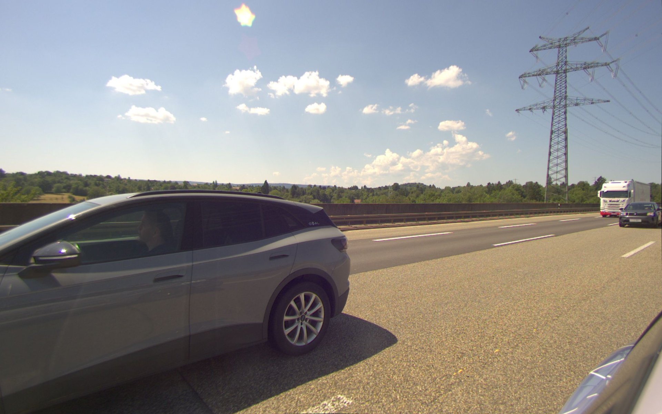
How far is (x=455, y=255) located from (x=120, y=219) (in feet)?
29.8

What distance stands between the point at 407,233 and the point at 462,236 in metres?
2.58

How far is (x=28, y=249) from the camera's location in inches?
123

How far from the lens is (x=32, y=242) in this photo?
3.34m

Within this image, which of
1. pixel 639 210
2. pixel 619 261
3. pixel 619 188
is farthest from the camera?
pixel 619 188

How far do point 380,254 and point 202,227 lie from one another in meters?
7.46

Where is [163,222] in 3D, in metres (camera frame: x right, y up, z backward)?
(-1.30, -0.14, -2.73)

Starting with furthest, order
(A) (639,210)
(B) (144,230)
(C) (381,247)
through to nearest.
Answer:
(A) (639,210) → (C) (381,247) → (B) (144,230)

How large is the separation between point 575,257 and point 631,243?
522 cm

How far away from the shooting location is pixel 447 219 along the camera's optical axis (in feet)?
86.5

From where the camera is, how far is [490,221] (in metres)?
26.3

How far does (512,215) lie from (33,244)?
36948 millimetres

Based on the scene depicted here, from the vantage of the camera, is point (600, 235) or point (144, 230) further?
point (600, 235)

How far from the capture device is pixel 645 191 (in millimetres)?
39441

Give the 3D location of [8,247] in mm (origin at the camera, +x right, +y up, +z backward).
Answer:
(-2931, -392, -3155)

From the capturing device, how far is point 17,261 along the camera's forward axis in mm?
2361

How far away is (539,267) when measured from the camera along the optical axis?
26.5 feet

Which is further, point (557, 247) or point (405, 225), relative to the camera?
point (405, 225)

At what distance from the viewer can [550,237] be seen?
14.6 m

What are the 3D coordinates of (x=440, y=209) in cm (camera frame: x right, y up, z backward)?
(921, -53, -2773)

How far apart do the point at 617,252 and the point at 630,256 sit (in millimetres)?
851

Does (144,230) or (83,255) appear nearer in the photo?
(83,255)

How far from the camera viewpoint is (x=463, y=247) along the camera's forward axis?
11468 millimetres
